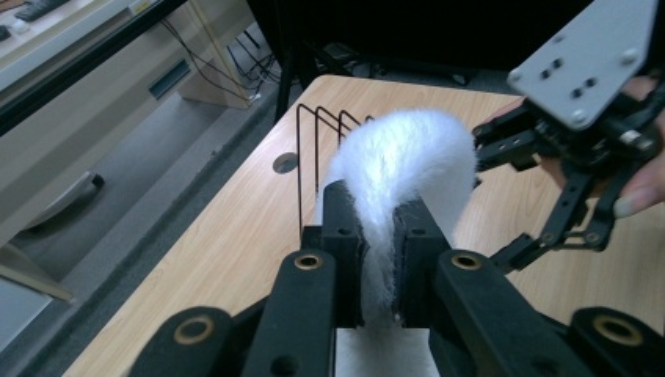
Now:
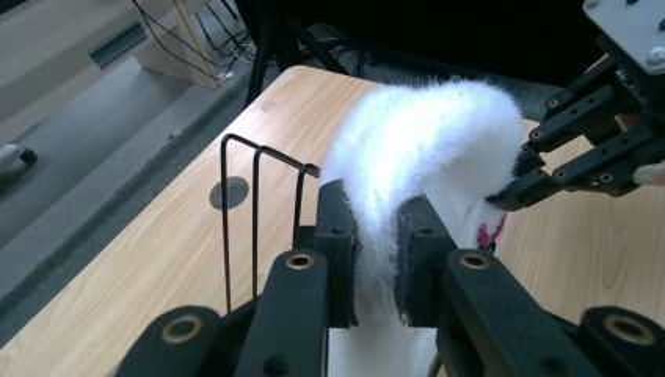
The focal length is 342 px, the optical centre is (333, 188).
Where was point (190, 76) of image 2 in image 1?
[225, 100]
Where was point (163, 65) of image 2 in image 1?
[201, 93]
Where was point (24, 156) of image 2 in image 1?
[94, 180]
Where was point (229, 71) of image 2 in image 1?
[257, 93]
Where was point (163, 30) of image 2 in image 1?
[203, 63]
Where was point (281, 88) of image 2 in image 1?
[312, 93]
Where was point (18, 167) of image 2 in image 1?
[90, 190]
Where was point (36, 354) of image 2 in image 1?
[178, 267]
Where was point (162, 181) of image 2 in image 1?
[210, 190]
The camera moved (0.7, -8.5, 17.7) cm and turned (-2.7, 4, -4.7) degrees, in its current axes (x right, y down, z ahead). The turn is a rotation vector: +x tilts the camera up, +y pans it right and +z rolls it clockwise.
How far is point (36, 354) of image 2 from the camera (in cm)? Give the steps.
Match in image 1: (178, 267)
Lens distortion: small
Corrected for the turn = (178, 267) rotated by (2.7, -4, 4.7) degrees = (144, 238)
Parallax in y = 238 − 354 = -116 px
Pixels from centre = 238 − 188 = 50 px
Depth = (focal length × move down − pixels from centre × move ahead) ÷ parallax = (342 × (-8.5) − 50 × 17.7) ÷ (-116) = (-2907 − 885) ÷ (-116) = -3792 ÷ (-116) = 32.7 cm
